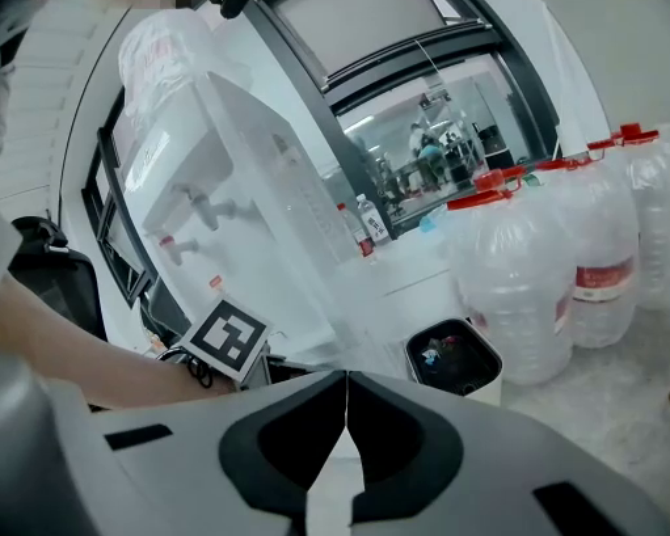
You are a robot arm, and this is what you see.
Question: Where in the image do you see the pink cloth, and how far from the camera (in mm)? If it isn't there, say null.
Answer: null

